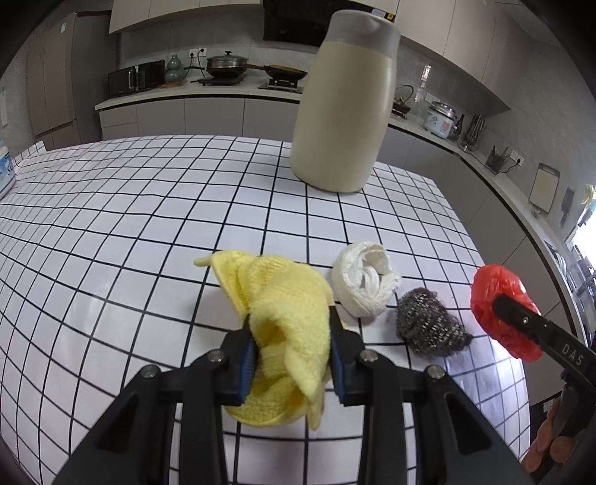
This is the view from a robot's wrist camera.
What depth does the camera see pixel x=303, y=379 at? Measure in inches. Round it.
3
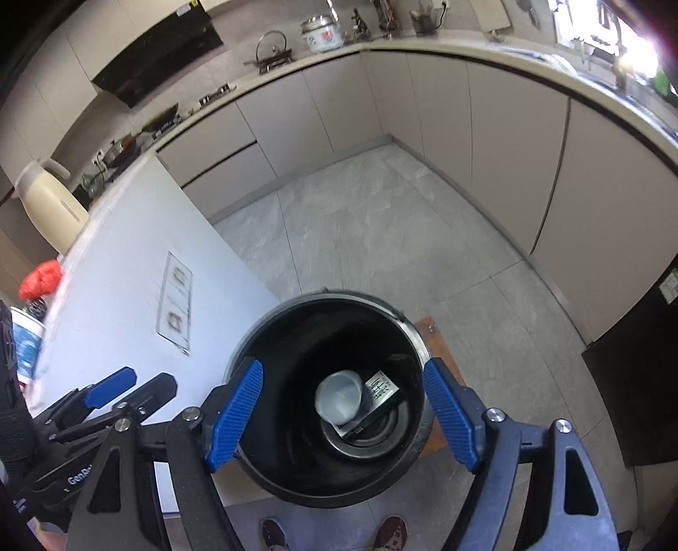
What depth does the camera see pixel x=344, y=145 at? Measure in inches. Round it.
64
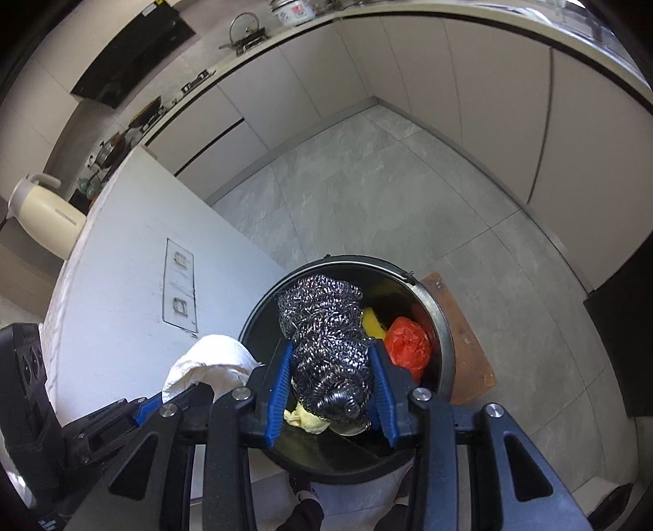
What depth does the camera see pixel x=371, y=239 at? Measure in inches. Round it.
43
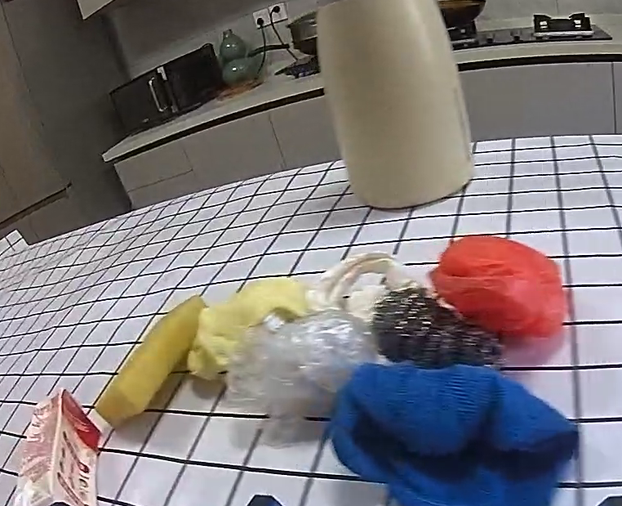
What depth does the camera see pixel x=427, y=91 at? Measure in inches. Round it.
17
